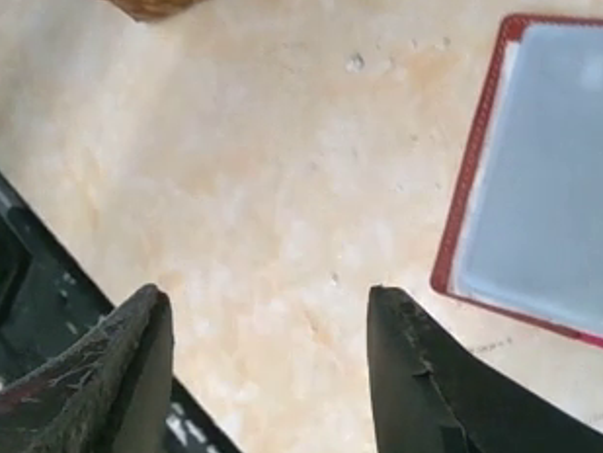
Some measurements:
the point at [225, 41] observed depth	409mm
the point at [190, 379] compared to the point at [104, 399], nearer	the point at [104, 399]
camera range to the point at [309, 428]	339mm
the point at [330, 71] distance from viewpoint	360mm
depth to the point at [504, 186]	285mm
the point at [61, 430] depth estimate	84mm
